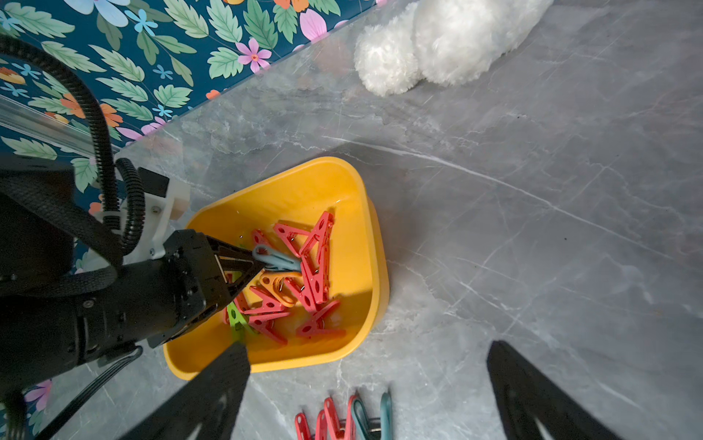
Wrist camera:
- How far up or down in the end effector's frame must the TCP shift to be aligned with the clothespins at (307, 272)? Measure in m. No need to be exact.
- down: 0.08 m
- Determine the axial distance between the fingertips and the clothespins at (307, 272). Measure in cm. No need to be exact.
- 15 cm
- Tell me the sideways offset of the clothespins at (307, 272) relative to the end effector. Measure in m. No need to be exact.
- left: 0.06 m
